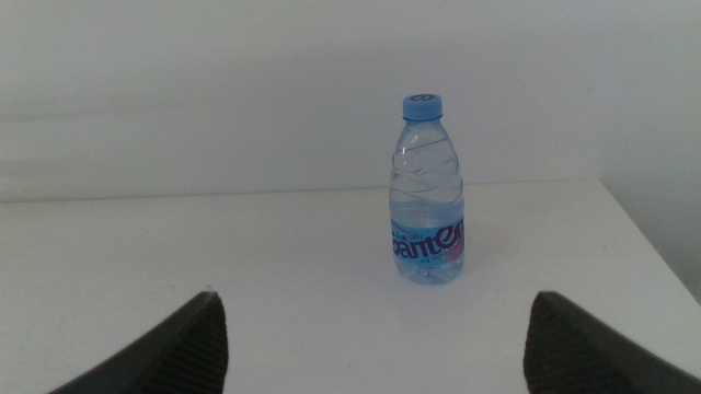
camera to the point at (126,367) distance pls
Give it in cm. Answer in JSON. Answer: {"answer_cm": 8.2}
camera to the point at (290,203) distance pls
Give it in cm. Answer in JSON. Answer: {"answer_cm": 63.6}
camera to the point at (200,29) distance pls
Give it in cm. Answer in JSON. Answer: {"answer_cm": 59.4}
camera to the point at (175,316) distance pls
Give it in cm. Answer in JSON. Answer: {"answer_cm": 10.1}
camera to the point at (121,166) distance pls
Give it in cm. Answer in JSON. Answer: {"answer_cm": 69.9}
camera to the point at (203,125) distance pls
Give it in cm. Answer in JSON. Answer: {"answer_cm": 65.2}
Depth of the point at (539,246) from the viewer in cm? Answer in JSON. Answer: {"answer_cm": 48.3}
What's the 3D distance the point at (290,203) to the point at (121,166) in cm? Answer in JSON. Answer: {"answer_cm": 25.8}
